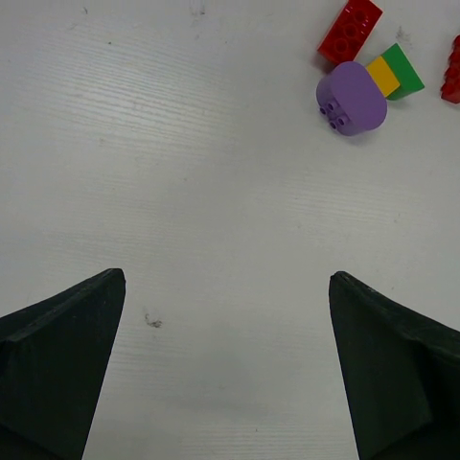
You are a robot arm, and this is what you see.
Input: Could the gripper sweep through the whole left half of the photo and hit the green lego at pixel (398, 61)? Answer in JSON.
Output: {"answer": "no"}
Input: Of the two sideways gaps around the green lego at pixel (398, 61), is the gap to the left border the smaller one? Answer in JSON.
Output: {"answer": "no"}
